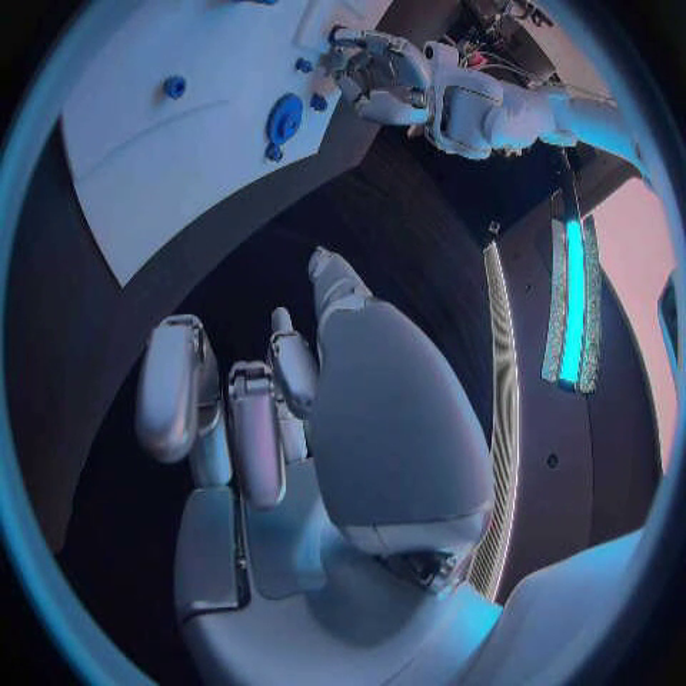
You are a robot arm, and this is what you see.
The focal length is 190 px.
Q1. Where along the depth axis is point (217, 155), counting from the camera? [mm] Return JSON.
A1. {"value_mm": 148}

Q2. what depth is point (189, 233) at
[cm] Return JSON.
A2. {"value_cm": 18.6}

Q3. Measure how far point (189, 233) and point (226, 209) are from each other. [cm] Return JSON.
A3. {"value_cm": 6.5}

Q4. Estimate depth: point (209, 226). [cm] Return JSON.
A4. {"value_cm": 21.6}

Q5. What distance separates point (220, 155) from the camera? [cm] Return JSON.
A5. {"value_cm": 15.1}

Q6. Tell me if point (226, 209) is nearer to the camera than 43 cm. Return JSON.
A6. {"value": true}

